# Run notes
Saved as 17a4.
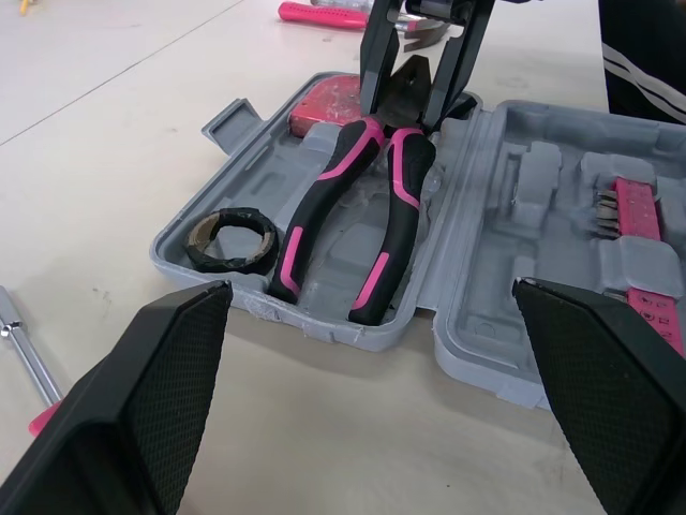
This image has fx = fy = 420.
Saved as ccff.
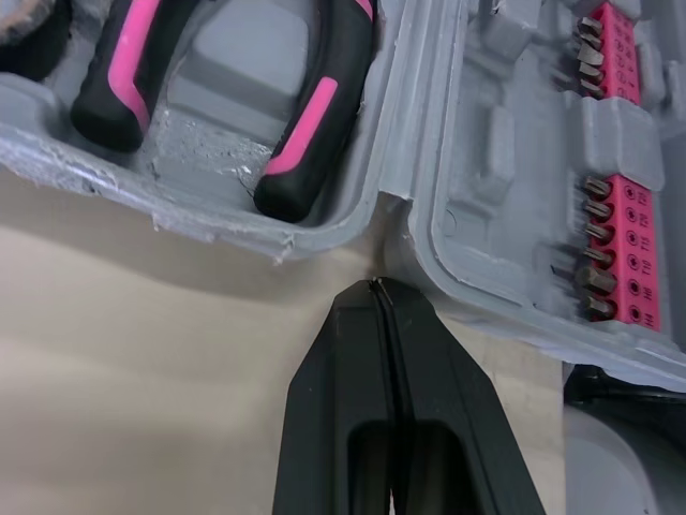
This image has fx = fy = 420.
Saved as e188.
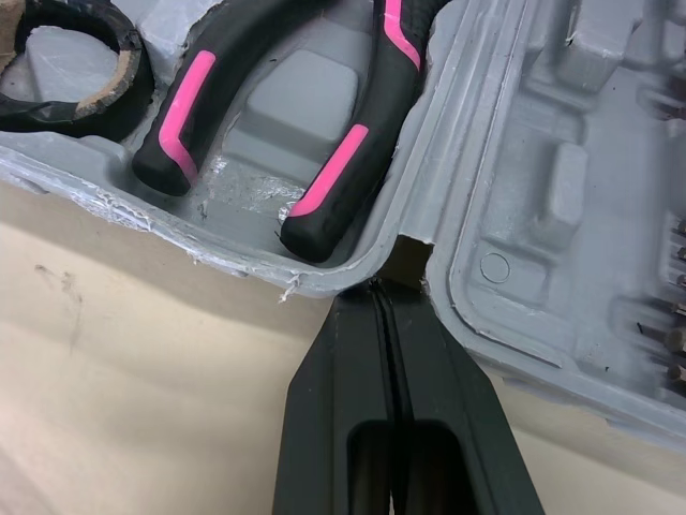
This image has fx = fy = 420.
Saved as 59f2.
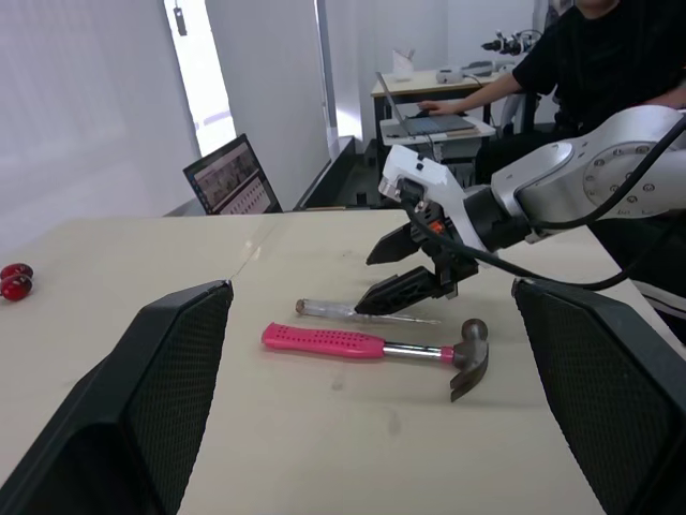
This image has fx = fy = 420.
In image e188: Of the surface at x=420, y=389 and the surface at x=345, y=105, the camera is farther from the surface at x=345, y=105.
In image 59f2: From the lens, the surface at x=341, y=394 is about 29.4 cm away.
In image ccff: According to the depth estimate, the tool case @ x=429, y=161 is 9.6 cm from the camera.
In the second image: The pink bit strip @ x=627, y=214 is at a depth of 12.5 cm.
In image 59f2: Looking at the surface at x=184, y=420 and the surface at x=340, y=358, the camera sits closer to the surface at x=184, y=420.
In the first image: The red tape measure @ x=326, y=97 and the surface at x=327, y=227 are 11.6 cm apart.
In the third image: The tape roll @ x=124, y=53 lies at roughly 10.4 cm from the camera.
